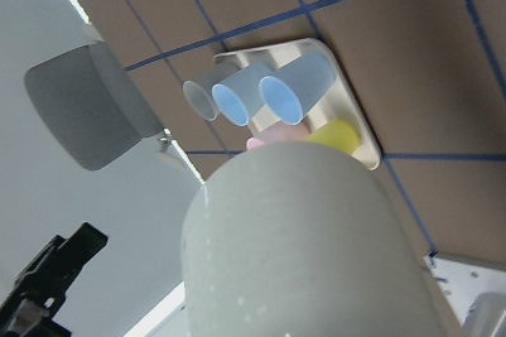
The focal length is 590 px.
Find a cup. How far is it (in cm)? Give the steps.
Position in the image: (300, 82)
Endpoints: (271, 108), (326, 59)
Span in the image = sqrt((326 - 271)^2 + (108 - 59)^2) = 74 px
Physical span ≈ 10.3 cm
Distance = focal length * physical span / span in the image = 590 * 10.3 / 74 = 82.1 cm
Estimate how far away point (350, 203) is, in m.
0.154
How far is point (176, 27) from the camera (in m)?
1.046
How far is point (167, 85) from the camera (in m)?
1.244
